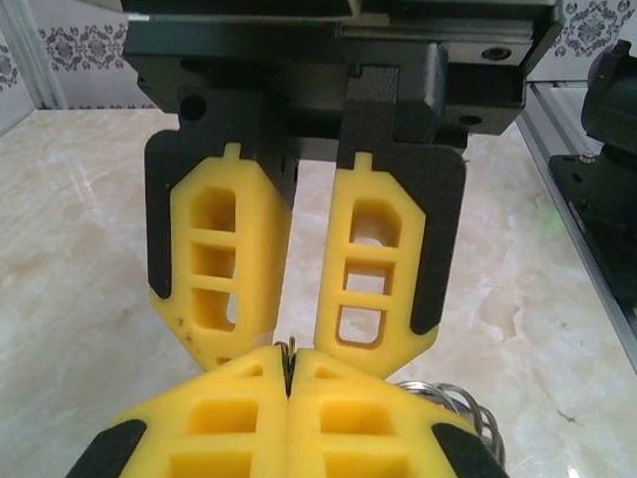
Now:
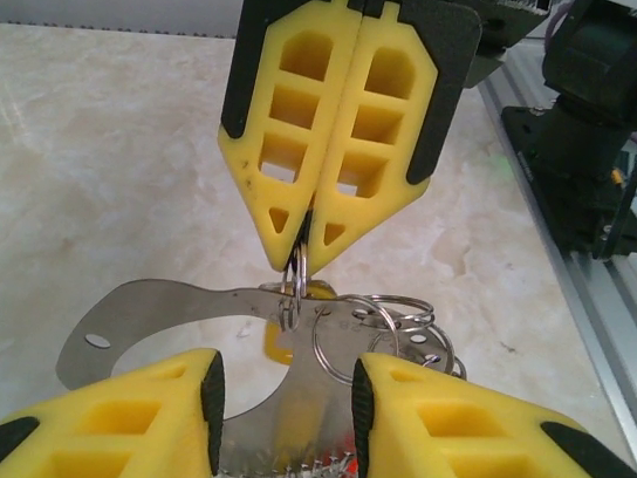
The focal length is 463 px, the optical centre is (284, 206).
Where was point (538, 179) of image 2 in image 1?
[591, 231]
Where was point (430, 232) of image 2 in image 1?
[476, 292]
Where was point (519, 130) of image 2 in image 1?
[568, 179]
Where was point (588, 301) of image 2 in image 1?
out of view
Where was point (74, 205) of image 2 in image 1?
[133, 276]
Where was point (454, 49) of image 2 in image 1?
moved
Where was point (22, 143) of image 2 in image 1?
[89, 219]
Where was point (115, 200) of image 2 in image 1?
hidden
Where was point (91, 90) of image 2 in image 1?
hidden
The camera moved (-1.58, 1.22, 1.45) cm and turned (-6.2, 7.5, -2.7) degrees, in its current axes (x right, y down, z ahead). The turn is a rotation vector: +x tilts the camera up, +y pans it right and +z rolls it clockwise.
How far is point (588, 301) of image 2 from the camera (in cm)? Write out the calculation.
In image 1: out of view, so can't triangulate
Depth ≈ 31.4 cm
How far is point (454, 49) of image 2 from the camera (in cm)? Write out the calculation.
In image 1: it moved, so can't triangulate
Depth ≈ 10.0 cm
